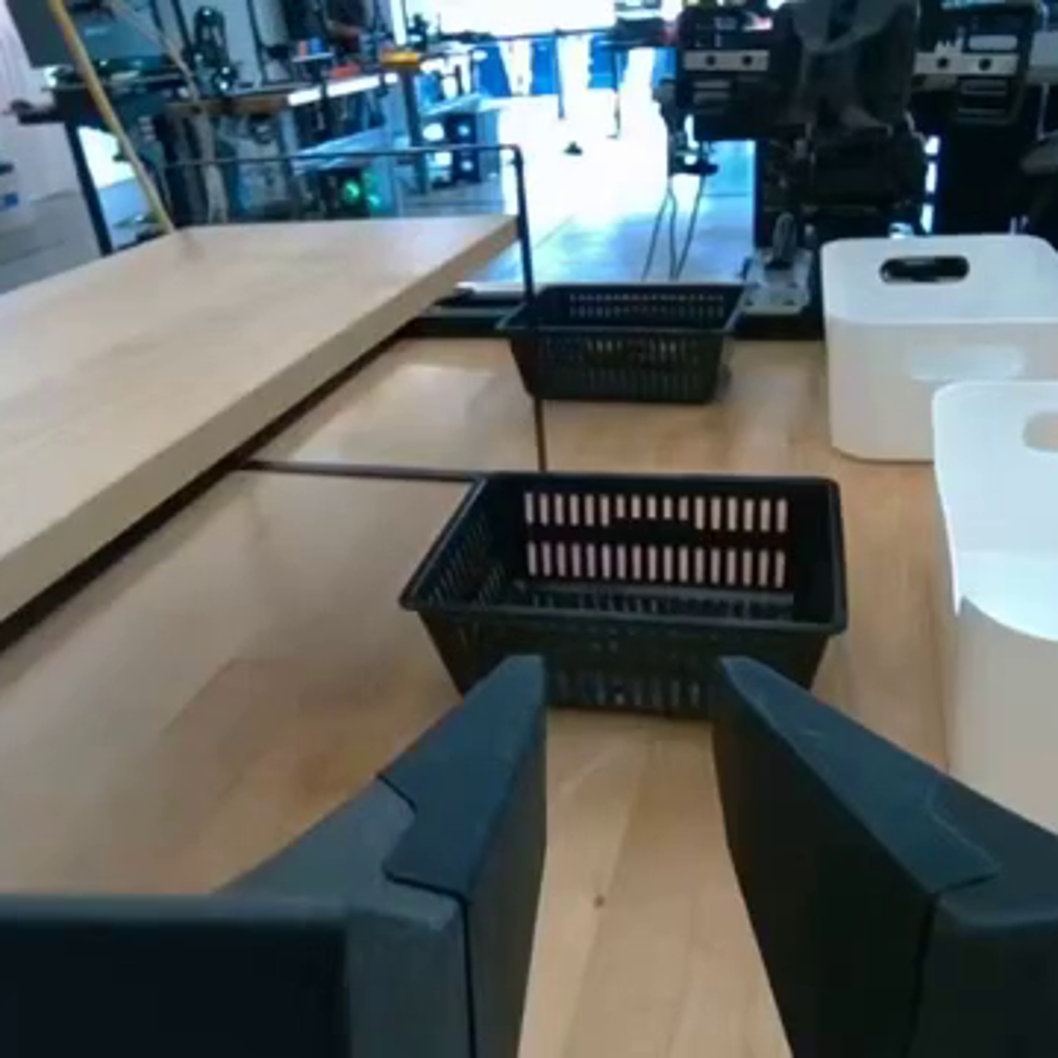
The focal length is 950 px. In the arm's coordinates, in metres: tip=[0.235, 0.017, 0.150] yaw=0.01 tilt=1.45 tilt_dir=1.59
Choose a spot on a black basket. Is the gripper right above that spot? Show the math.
Black basket: pixel (624, 574)
Spot straight below the gripper: below the picture
Offset right in the picture ~ 0.016 m
Offset up in the picture ~ 0.294 m
Picture right, in the arm's axes = (cos(yaw), sin(yaw)) = (cos(0.01), sin(0.01)) = (1.000, 0.010)
Picture up, in the arm's axes = (-sin(yaw), cos(yaw)) = (-0.010, 1.000)
Move = offset right * picture right + offset up * picture up = 0.016 * (1.000, 0.010) + 0.294 * (-0.010, 1.000) = (0.013, 0.294) m
New position = tip + move = (0.235, 0.017) + (0.013, 0.294) = (0.248, 0.311) m
Distance to move = sqrt(0.013**2 + 0.294**2) = 0.294 m
Lined up (within 0.02 m)? 0.294 >= 0.02, so no
